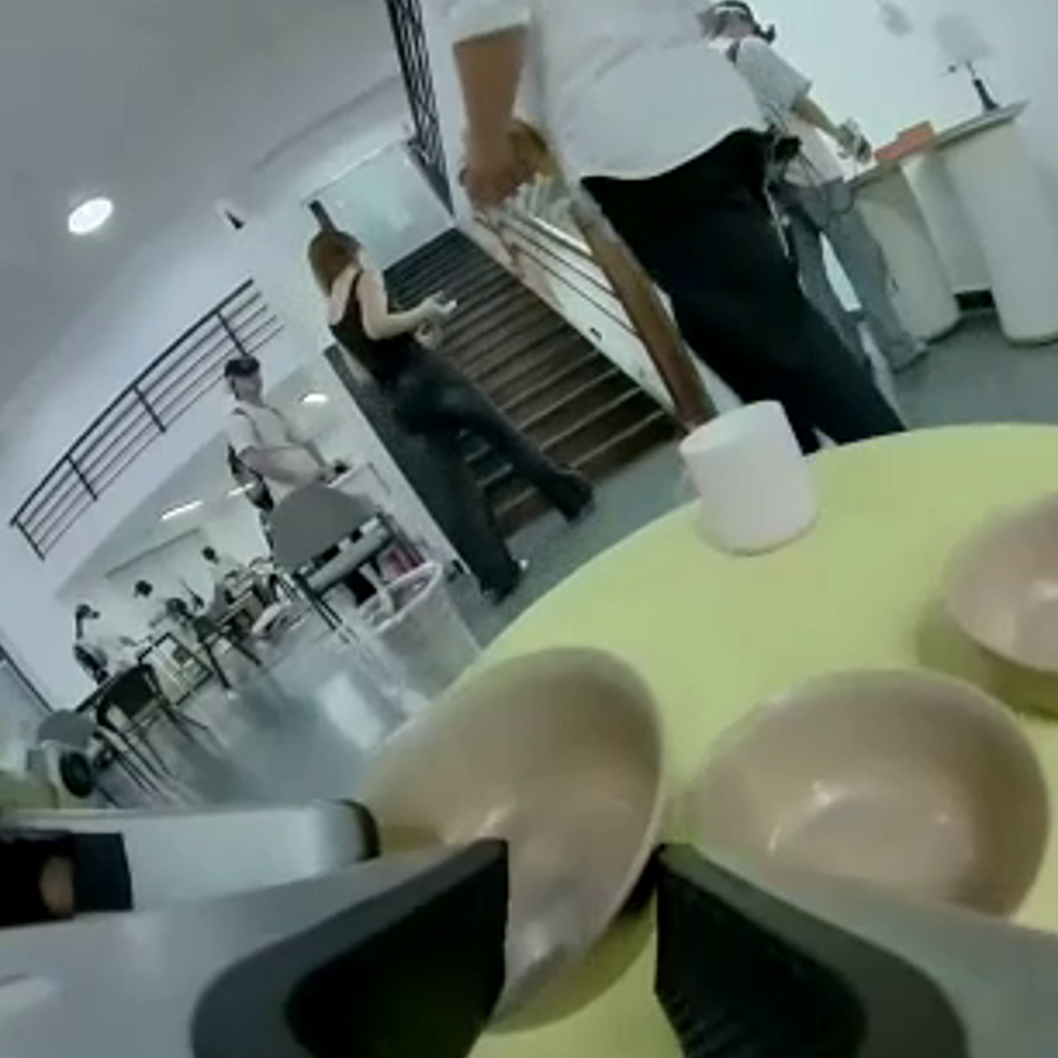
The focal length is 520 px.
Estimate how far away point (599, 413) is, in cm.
279.6
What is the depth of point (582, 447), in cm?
272.5
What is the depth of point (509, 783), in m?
0.150
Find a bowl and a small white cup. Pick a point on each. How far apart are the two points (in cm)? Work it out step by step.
Bowl: pixel (523, 796), depth ≈ 15.0 cm
Small white cup: pixel (745, 478), depth ≈ 34.8 cm
Difference in the image plane ≈ 18.9 cm
Depth difference = 34.8 - 15.0 = 19.8 cm
Total distance = sqrt(difference in the image plane^2 + depth difference^2) = sqrt(18.9^2 + 19.8^2) = 27.4 cm
